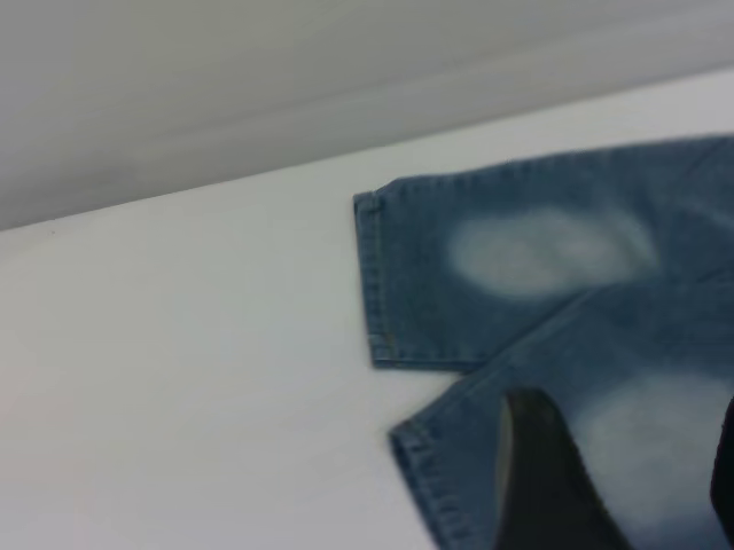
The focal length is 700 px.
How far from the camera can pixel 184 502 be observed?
1.631 feet

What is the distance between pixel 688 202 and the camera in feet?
2.04

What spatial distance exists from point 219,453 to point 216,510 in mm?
42

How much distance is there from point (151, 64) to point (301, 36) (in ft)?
0.45

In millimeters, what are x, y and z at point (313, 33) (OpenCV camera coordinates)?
(-57, -233, 654)

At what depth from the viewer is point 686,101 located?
713mm

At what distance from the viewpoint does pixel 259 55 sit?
0.66m

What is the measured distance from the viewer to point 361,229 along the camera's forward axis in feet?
2.08

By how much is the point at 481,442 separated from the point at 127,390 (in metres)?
0.28

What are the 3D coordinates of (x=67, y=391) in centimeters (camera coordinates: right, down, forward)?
(-24.3, 8.5, 55.9)

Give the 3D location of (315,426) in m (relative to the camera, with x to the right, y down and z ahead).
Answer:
(-0.044, 0.107, 0.524)

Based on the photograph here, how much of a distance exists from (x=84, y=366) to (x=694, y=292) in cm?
48.8

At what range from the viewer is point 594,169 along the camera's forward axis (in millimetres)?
656

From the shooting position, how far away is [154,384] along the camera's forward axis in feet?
1.83

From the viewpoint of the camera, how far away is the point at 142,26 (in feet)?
2.01

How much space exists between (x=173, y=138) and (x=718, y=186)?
0.52m

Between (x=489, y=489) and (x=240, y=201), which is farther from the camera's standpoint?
(x=240, y=201)

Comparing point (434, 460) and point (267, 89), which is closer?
point (434, 460)

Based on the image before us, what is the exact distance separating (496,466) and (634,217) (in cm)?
26.8

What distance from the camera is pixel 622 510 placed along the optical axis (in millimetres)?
463
